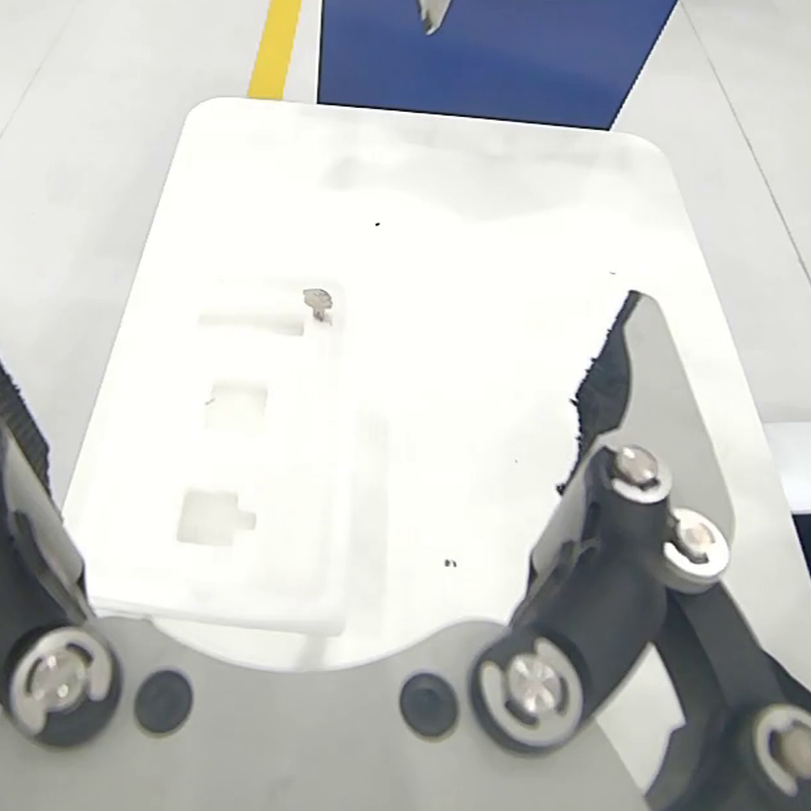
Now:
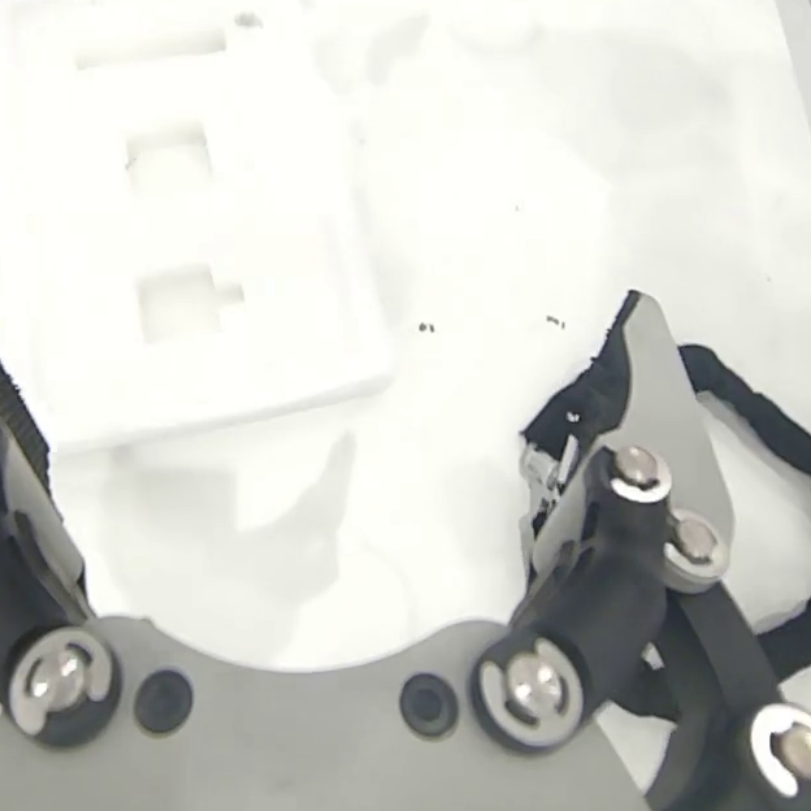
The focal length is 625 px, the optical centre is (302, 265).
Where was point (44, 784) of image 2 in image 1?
on the gripper
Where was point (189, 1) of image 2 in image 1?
[265, 304]
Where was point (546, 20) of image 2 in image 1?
[530, 304]
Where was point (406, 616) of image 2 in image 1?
hidden
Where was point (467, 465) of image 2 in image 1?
hidden
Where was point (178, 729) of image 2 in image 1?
on the gripper
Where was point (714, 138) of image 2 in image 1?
hidden
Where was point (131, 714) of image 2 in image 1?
on the gripper
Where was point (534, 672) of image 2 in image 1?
on the gripper
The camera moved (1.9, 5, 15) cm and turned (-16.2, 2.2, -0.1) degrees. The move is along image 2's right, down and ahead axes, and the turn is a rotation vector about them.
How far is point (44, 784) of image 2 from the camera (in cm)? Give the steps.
Match in image 1: it moves with the camera, so can't triangulate
Depth by eye: about 5.3 cm
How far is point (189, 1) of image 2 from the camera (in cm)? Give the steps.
Match in image 1: (265, 304)
Lens distortion: small
Corrected for the turn = (265, 304) rotated by (16.2, -2.2, 0.1) degrees = (240, 125)
Disparity in y = 125 - 1 = 124 px
Pixels from centre = 125 - 265 = -140 px
Depth = (focal length * move down - pixels from centre * move ahead) / disparity = (625 * 5 - (-140) * 15) / 124 = (3125 - (-2100)) / 124 = 5225 / 124 = 42.1 cm
